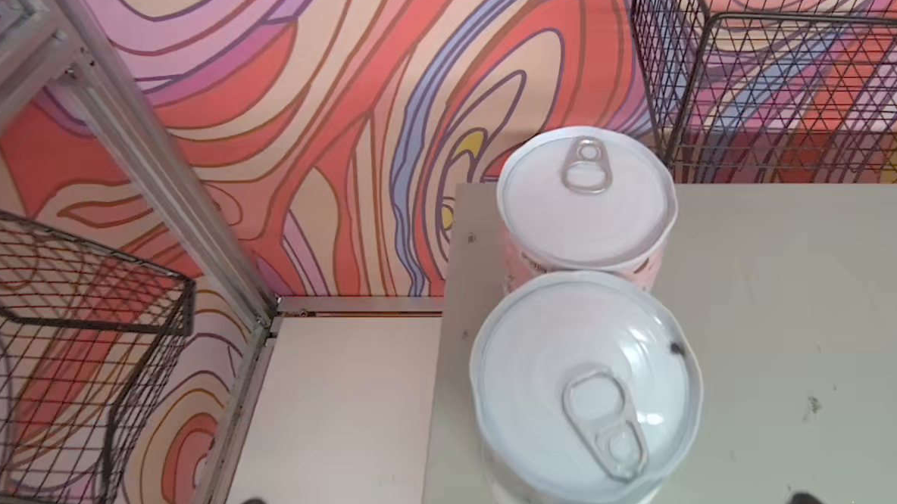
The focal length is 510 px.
width (the pink-labelled can) = 74 millimetres
the grey counter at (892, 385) camera range = 230 millimetres
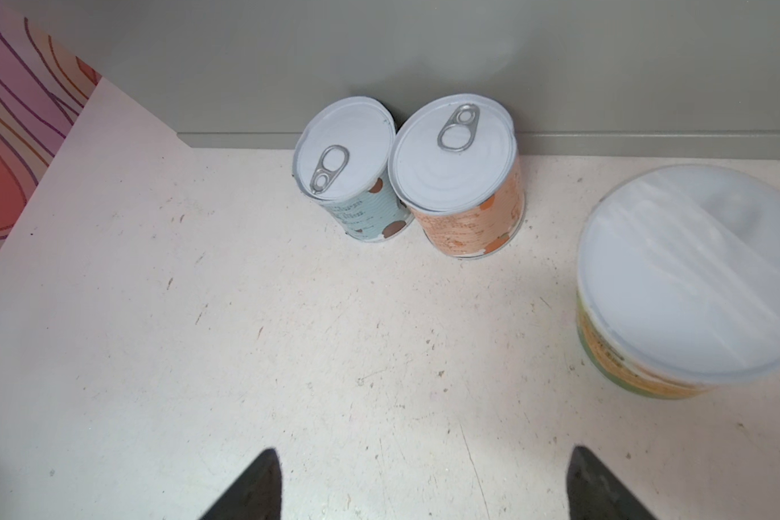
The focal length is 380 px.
width (the orange-labelled can at (455, 164)) = 72 millimetres
the capped can at (703, 270) camera range = 131 millimetres
